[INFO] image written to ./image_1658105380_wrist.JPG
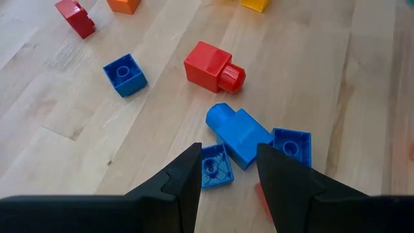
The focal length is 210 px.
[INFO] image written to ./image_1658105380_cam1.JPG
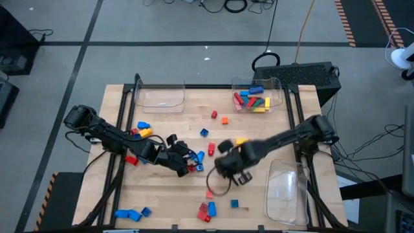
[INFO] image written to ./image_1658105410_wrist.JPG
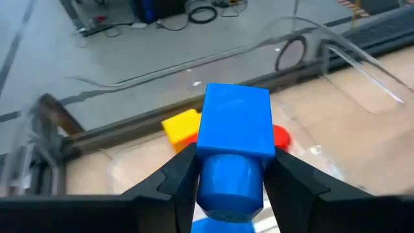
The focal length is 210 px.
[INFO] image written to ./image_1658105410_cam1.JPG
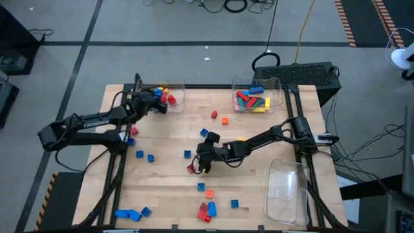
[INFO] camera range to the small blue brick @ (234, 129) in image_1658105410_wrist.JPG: 9.3 centimeters
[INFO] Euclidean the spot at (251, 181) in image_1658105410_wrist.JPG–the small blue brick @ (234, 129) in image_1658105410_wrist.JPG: 2.3 centimeters
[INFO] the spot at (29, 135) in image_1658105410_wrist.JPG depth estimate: 21.9 centimeters
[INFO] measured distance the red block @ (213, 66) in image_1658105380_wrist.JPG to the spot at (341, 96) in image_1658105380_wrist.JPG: 13.7 centimeters
